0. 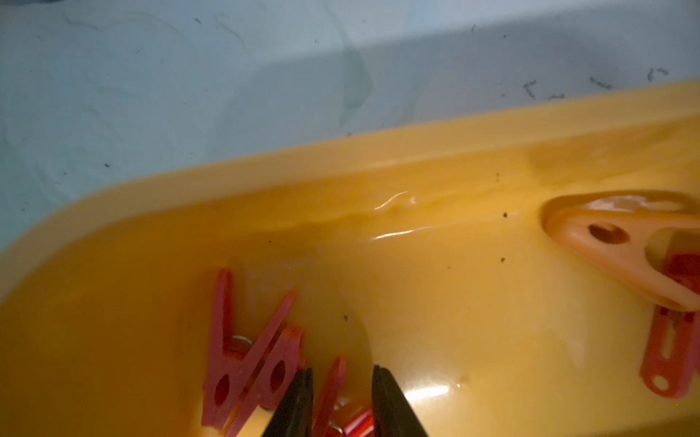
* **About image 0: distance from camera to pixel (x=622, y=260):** 9.5 cm.
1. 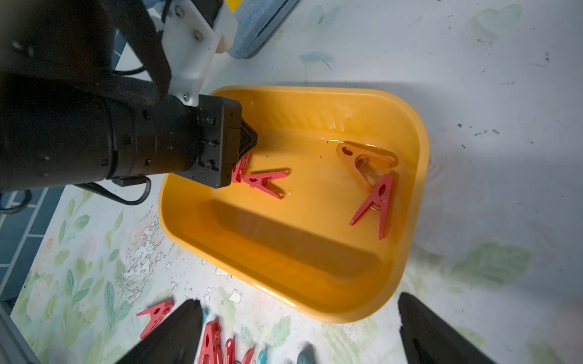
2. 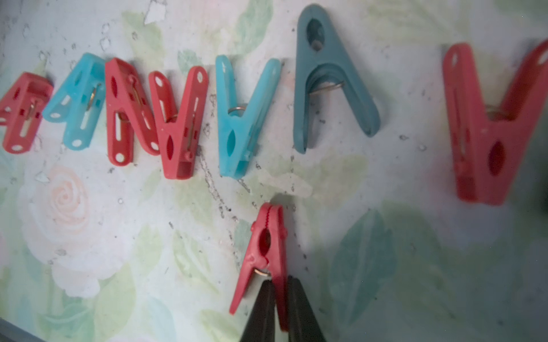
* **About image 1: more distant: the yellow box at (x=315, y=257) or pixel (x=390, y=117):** The yellow box at (x=315, y=257).
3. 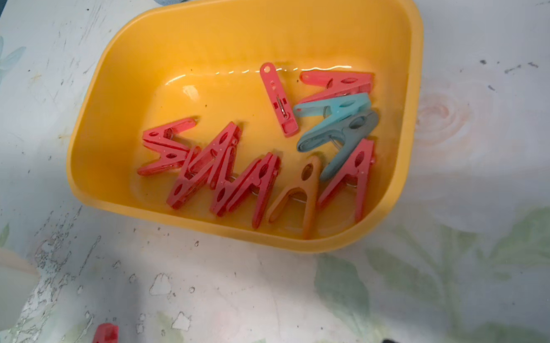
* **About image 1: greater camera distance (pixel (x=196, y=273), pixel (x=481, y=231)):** Pixel (x=196, y=273).
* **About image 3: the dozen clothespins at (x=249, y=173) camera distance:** 22.9 cm.
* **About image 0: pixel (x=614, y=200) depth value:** 10.0 cm.
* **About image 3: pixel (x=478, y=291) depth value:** 17.9 cm.
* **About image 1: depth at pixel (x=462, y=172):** 18.4 cm.
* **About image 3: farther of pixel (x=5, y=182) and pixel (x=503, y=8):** Pixel (x=5, y=182).
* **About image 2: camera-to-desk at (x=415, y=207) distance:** 8.4 cm.
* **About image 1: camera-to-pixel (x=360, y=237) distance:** 20.1 cm.
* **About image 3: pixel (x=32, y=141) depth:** 33.7 cm.
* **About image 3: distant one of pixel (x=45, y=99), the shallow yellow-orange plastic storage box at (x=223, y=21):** Pixel (x=45, y=99).
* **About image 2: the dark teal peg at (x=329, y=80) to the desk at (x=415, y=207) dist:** 6.4 cm.
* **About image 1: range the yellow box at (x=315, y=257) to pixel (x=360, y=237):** 5.0 cm.
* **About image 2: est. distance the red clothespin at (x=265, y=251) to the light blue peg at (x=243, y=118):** 5.9 cm.
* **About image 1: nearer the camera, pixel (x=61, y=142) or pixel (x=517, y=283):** Pixel (x=61, y=142).
